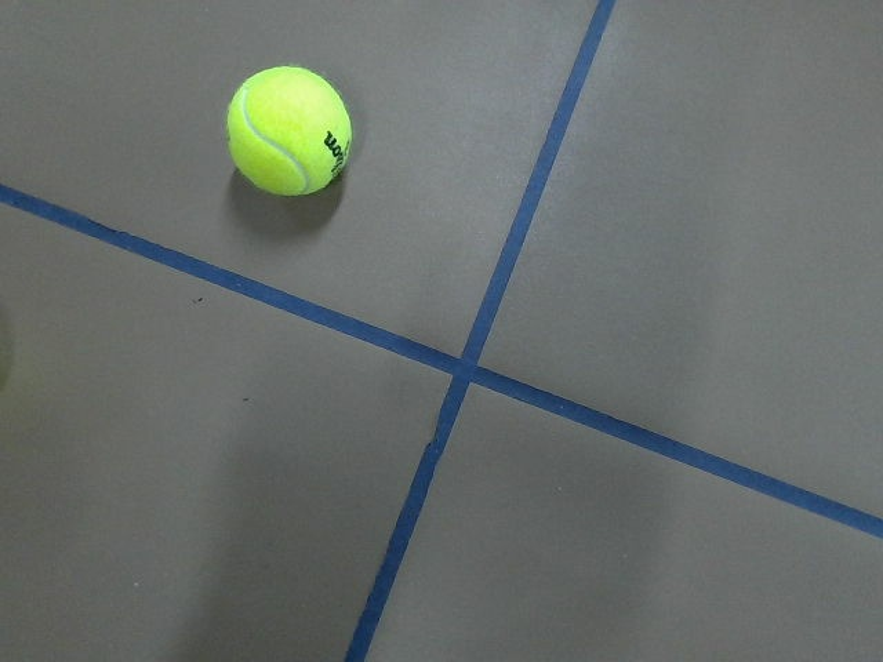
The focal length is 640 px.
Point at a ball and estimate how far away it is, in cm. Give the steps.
Position in the image: (290, 131)
Opposite edges: (289, 66), (289, 195)
Size in the image = 195 − 66 = 129 px
Physical size ≈ 6.6 cm
Depth = focal length × physical size / size in the image = 640 × 6.6 / 129 = 32.7 cm
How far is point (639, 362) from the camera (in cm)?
36.5
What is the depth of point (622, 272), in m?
0.375
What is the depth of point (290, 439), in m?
0.354
